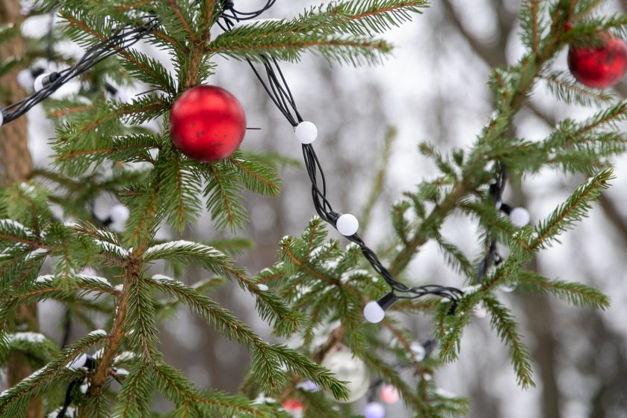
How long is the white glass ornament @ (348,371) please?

73 mm

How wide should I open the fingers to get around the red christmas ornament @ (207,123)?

64 mm

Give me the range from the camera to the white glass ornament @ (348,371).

986 mm

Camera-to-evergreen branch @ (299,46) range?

661 mm

